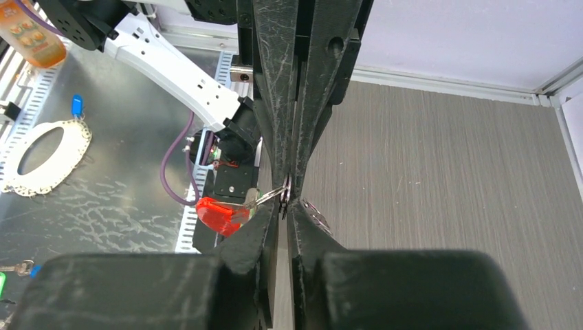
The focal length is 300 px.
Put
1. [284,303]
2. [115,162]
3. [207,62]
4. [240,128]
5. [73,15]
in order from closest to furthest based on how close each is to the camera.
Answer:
[73,15], [240,128], [284,303], [115,162], [207,62]

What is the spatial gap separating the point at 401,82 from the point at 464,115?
0.549 feet

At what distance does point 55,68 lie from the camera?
2.124ft

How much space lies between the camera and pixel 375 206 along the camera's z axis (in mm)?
595

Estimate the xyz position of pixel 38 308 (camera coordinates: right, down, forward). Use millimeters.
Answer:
(-27, 15, 31)

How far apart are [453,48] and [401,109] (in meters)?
0.20

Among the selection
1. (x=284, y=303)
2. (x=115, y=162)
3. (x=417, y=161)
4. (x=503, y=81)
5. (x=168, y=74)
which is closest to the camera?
(x=168, y=74)

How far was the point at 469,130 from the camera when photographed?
683mm

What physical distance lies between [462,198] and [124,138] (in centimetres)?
70.8

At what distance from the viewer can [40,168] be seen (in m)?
0.56

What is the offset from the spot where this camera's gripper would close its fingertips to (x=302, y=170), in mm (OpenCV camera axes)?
(10, -17, 3)

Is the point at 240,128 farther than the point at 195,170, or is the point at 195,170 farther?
the point at 195,170

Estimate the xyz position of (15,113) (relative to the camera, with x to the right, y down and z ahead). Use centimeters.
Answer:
(-54.7, -11.2, 59.1)

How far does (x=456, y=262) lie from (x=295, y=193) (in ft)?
0.38

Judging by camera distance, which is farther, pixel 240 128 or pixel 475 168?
pixel 475 168

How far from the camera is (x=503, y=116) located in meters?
0.71

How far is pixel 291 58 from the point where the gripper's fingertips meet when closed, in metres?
0.07

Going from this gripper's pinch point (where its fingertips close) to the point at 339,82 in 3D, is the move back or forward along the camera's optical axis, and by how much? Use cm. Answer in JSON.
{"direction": "forward", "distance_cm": 3.9}

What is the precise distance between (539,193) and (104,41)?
2.795 ft

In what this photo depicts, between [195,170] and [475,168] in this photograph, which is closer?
[195,170]

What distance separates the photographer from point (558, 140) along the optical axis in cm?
69.3

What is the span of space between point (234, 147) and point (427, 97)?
0.49 meters

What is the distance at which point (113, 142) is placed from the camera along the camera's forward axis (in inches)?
23.46

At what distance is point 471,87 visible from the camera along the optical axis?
76.0 centimetres

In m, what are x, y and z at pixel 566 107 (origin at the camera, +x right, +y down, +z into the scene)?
(0.695, -0.152, 0.732)

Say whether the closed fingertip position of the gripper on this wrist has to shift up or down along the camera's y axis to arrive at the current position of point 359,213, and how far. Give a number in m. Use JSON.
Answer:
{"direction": "down", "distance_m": 0.070}

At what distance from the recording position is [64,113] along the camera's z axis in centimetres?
60.9
